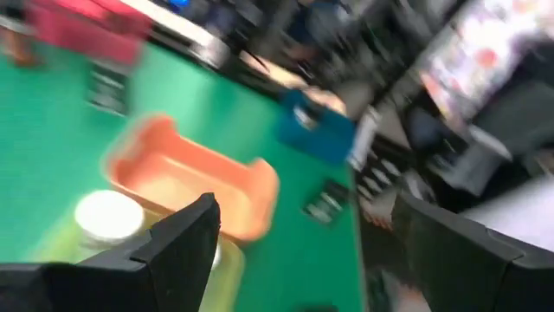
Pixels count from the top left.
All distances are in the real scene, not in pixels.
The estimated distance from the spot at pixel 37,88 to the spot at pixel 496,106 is 249.8 centimetres.
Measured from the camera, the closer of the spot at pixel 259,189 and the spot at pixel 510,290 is the spot at pixel 510,290.
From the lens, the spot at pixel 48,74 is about 47.0 centimetres away.
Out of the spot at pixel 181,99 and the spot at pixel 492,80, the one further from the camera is the spot at pixel 492,80.
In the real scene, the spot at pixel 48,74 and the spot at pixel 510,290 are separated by 62.8 centimetres, point to point.
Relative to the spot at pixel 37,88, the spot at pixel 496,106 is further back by 154.7 centimetres.
